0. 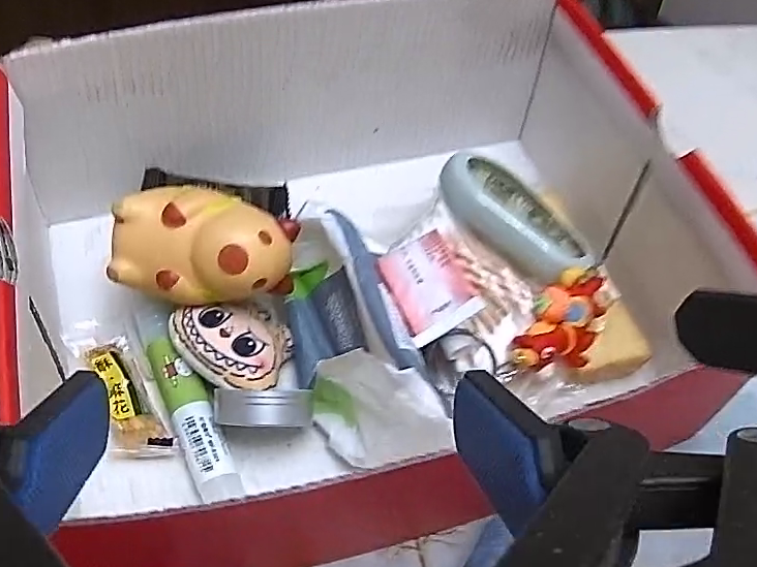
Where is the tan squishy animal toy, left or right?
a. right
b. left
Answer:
b
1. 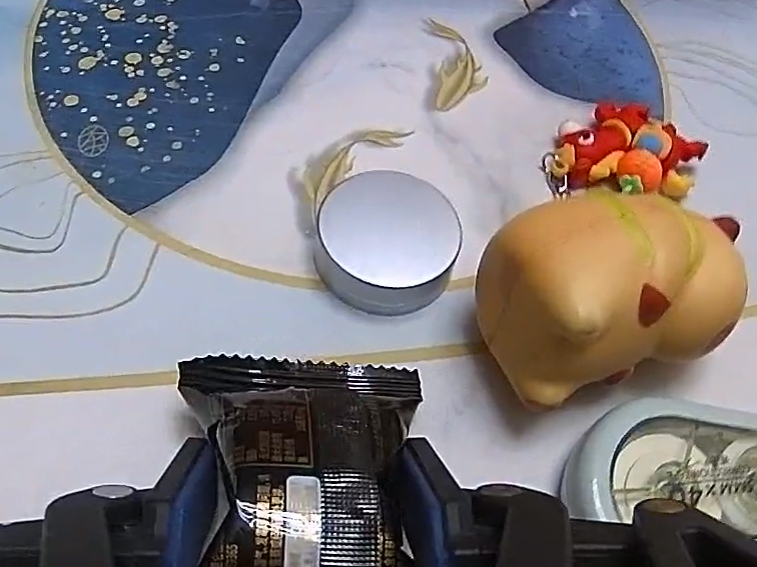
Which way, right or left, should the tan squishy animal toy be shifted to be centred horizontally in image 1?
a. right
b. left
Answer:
b
